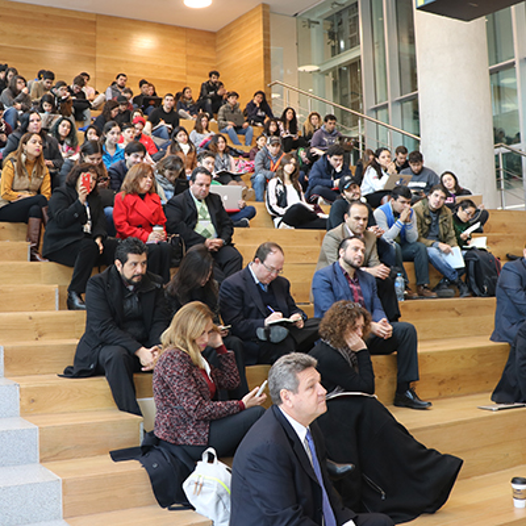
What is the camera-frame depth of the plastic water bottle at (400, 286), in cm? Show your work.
Edges: (398, 271), (401, 301)
Physical span across the view ≈ 24.2 cm
Span in the image = √((401 - 398)² + (301 - 271)²) = 30 px
Focal length ≈ 680 px
Depth = focal length · physical span / span in the image = 680 · 24.2 / 30 = 548.5 cm
